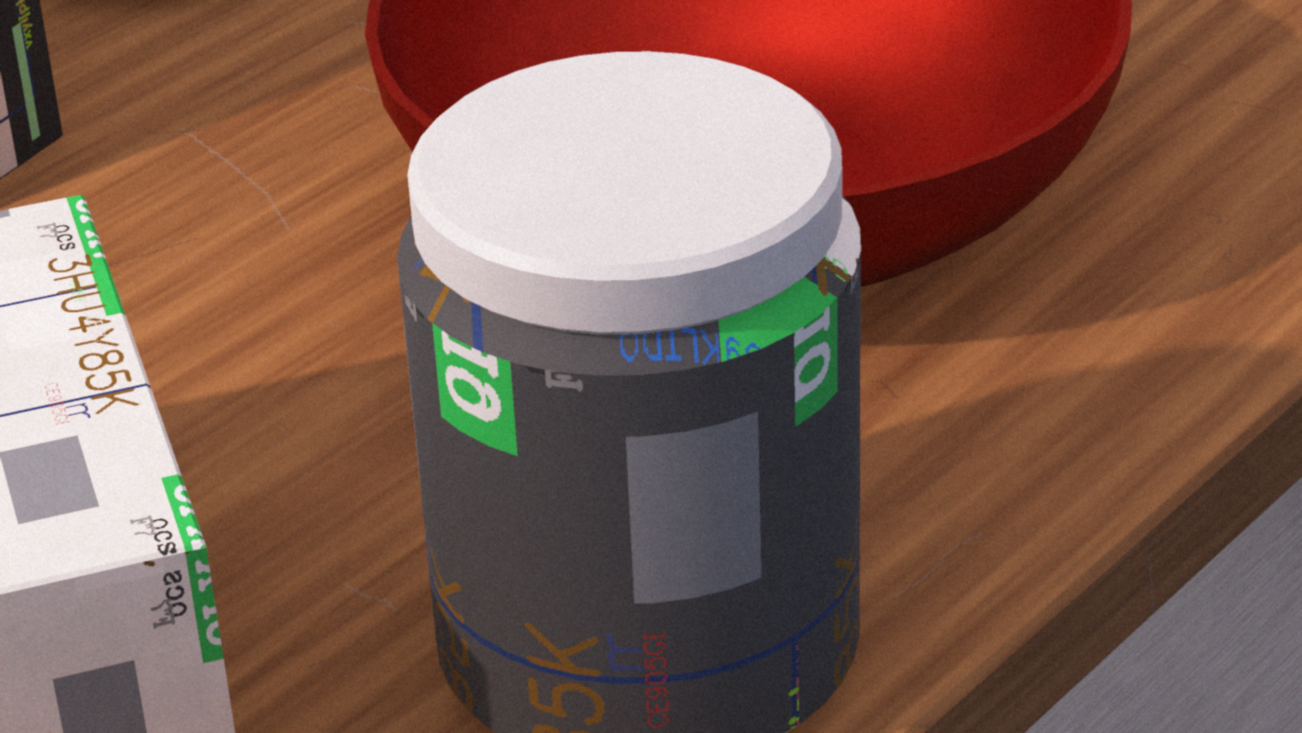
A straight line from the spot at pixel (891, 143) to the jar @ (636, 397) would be 264 mm long.
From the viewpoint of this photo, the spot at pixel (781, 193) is 549 mm away.
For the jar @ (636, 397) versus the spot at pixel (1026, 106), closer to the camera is the jar @ (636, 397).
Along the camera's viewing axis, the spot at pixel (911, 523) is 663 mm out.
